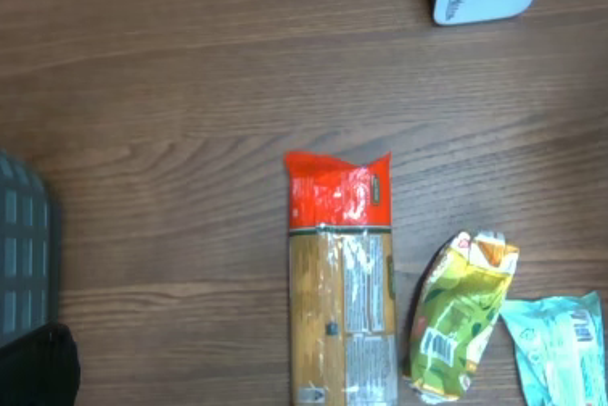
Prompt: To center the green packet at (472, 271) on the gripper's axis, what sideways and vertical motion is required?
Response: 4.0in right, 7.0in down.

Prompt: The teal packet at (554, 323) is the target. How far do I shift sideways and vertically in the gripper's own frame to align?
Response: 6.6in right, 8.7in down.

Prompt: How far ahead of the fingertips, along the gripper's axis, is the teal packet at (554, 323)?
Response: 9.8in.

